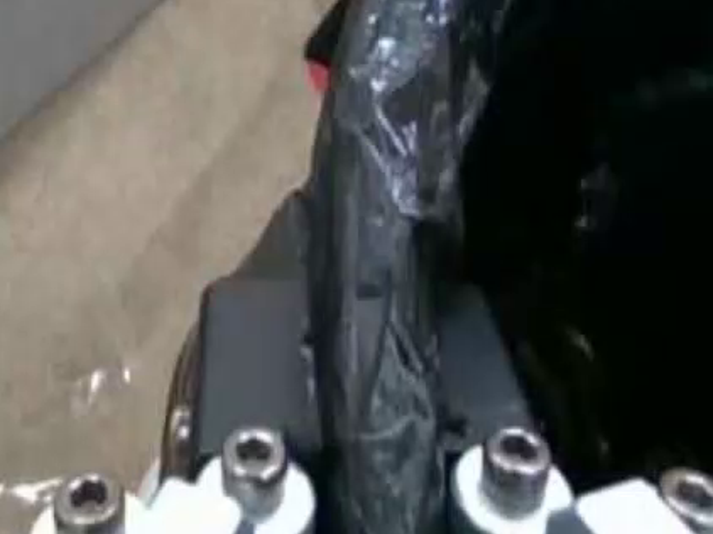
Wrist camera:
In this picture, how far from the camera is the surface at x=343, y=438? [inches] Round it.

Approximately 4 inches

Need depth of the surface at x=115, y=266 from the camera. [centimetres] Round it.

Approximately 63 centimetres

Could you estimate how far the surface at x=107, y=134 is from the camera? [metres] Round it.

Approximately 0.71 metres

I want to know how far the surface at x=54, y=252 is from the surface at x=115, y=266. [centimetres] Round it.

Approximately 5 centimetres

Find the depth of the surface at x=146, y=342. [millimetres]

Approximately 600 millimetres

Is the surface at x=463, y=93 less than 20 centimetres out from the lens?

Yes

